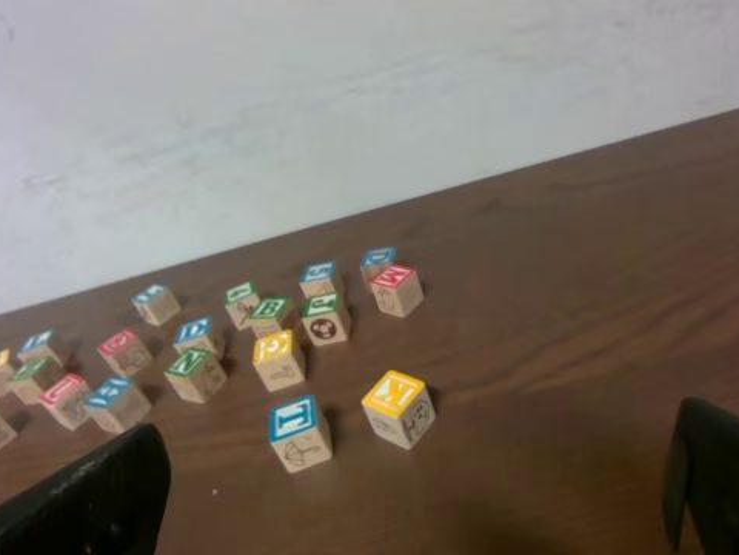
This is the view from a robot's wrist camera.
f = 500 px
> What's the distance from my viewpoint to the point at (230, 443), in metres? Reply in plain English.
Seen from the camera, the point at (230, 443) lies at a depth of 0.355 metres.
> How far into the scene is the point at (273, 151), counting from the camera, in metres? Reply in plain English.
From where the picture was taken, the point at (273, 151) is about 0.588 metres away.
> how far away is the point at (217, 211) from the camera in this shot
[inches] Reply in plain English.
The camera sees the point at (217, 211) at a depth of 24.6 inches.
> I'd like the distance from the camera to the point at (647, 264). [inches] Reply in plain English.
The point at (647, 264) appears at a camera distance of 14.8 inches.
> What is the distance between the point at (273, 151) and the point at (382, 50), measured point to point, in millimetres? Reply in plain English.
Measured point to point, the point at (273, 151) and the point at (382, 50) are 168 millimetres apart.
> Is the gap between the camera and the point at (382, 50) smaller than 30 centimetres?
no
